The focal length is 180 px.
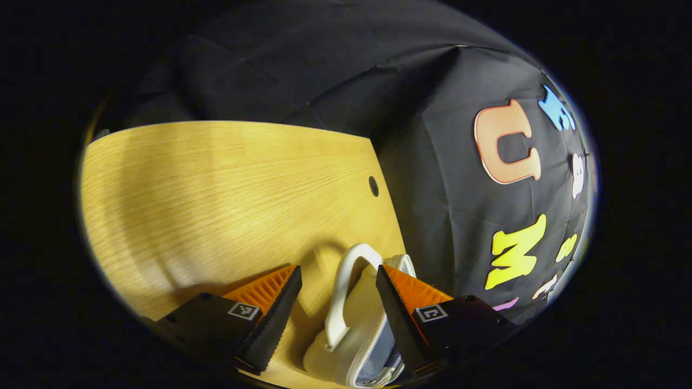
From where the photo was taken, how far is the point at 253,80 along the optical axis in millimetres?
249

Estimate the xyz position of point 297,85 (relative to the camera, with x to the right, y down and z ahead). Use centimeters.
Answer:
(-11.3, -30.2, 31.5)

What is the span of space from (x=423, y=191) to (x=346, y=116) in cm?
33.0

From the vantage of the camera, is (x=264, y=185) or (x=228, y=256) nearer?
(x=228, y=256)

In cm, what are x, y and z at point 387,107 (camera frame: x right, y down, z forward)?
(11.6, -27.8, 40.1)

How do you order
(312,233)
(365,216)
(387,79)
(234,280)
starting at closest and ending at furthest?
(234,280) → (312,233) → (365,216) → (387,79)

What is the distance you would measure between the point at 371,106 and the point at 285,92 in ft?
0.77

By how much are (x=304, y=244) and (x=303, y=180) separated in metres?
0.07

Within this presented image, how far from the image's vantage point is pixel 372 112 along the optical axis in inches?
16.50

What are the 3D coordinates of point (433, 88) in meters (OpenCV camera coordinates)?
(0.239, -0.333, 0.329)

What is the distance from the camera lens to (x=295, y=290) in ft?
0.34

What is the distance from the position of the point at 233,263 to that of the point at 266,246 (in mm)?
31

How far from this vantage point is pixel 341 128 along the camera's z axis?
472mm

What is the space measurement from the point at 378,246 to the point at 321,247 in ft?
0.57

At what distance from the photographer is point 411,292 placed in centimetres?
8.7

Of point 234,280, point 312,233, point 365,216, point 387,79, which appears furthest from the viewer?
point 387,79

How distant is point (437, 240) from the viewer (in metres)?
0.48

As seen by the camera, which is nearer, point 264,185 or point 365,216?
point 264,185

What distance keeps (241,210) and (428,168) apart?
452mm

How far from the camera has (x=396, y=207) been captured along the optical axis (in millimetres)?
500

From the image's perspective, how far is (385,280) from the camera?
0.11 meters

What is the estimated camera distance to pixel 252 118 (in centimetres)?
37.7

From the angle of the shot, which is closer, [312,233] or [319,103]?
[312,233]
